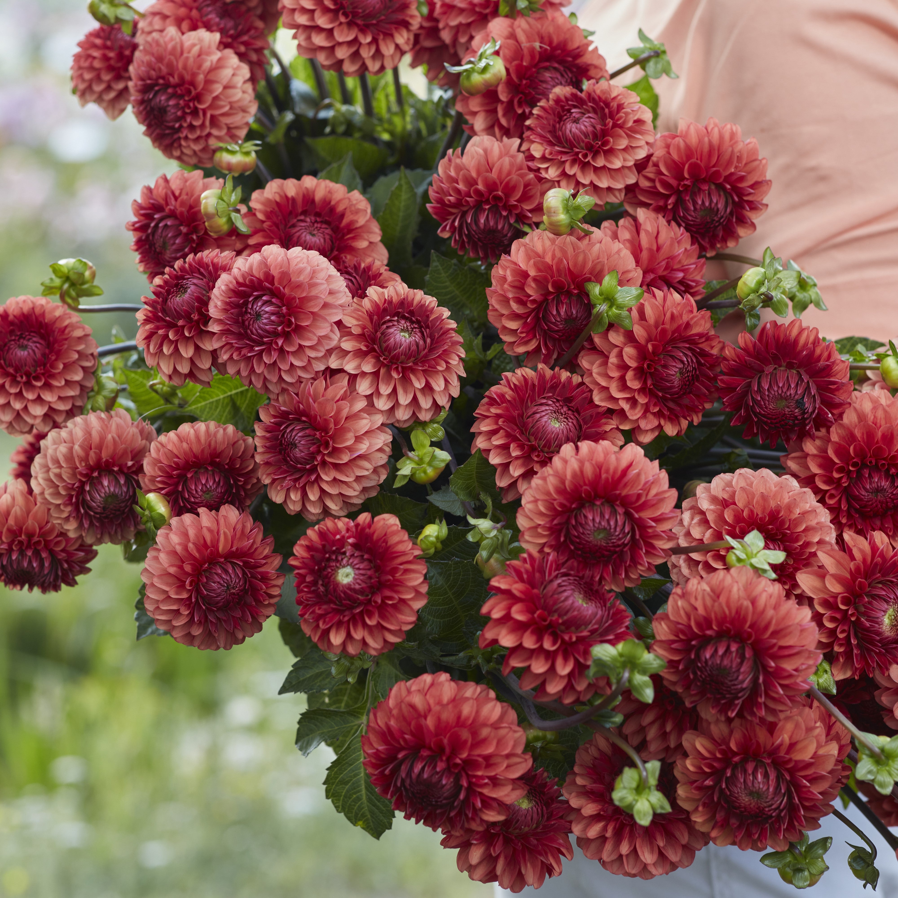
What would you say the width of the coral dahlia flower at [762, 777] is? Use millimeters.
That'd be about 93 mm.

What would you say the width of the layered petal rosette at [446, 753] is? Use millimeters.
That'd be about 89 mm.

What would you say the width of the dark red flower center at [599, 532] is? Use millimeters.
That'd be about 35 mm.

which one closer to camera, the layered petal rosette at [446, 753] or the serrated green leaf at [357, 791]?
The layered petal rosette is closer to the camera.

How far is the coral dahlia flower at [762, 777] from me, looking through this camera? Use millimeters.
Around 666 mm.

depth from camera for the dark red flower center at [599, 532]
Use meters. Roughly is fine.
The dark red flower center at [599, 532] sits about 0.67 m away.

